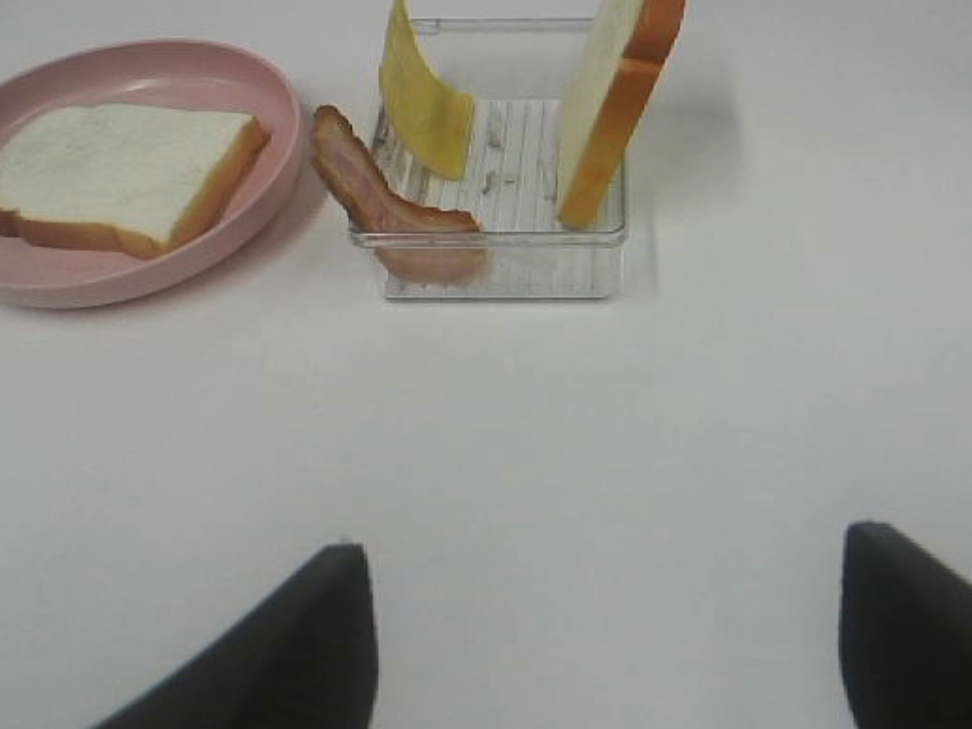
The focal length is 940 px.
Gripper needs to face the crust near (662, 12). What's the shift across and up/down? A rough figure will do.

Right by 35 mm and up by 65 mm.

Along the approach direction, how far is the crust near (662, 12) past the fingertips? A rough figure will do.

320 mm.

